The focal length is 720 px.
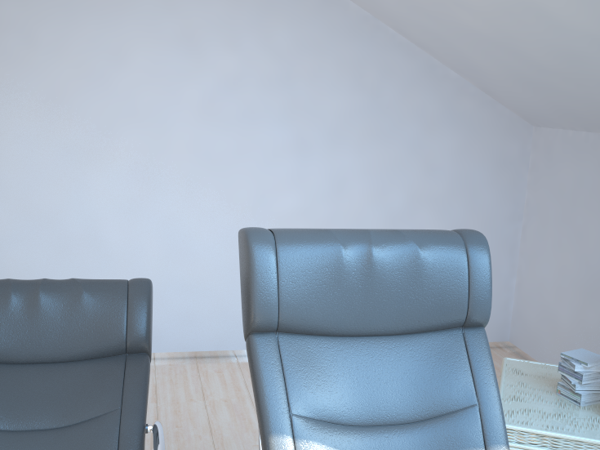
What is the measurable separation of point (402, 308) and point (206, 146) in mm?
2444

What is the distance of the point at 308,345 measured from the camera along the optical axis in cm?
201

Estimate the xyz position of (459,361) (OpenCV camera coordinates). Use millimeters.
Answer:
(458, 392, 2059)

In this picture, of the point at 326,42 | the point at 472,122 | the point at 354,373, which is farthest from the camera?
the point at 472,122

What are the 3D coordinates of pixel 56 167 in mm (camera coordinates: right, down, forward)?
(-1363, -319, 4104)

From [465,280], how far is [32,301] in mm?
1439

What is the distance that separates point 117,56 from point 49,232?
106 centimetres

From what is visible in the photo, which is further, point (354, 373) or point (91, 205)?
point (91, 205)

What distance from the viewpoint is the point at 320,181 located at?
4439 millimetres

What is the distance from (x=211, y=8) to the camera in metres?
4.12

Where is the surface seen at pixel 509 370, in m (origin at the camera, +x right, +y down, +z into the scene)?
(0.91, 0.63, 3.10)

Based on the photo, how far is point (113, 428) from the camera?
223 centimetres

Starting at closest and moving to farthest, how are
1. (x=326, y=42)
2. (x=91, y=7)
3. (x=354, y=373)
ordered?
1. (x=354, y=373)
2. (x=91, y=7)
3. (x=326, y=42)

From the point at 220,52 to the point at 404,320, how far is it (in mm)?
2563

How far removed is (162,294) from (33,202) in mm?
897

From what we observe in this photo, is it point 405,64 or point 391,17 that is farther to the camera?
point 405,64

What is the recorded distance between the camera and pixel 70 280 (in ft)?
8.36

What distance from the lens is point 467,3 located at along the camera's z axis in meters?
3.25

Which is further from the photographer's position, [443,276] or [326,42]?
[326,42]

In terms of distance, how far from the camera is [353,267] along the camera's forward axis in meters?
2.03

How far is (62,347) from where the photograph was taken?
8.00 feet

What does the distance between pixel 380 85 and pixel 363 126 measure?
0.87 feet

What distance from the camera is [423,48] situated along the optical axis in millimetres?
4383
